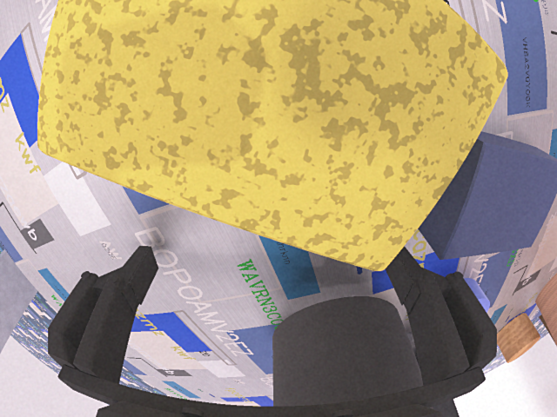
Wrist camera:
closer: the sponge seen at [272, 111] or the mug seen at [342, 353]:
sponge
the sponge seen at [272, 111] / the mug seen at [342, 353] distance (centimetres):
10.9
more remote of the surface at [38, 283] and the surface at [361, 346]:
surface at [38, 283]
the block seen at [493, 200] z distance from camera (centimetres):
7.2
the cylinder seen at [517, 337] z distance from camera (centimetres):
17.0
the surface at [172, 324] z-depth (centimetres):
14.6
